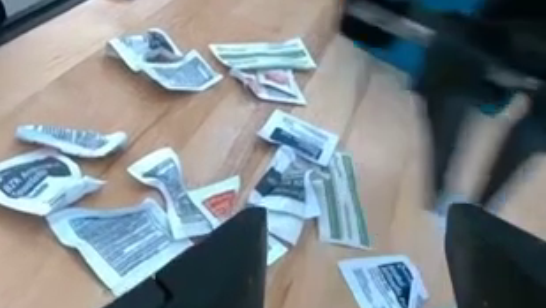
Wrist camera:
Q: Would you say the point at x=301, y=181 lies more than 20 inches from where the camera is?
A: No
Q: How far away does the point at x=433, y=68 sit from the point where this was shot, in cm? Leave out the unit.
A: 27.1
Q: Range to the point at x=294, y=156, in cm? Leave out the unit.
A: 38.2
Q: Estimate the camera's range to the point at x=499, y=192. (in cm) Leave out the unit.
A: 26.4
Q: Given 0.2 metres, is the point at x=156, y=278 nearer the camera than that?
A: Yes
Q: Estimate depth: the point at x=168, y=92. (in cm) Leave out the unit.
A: 39.5
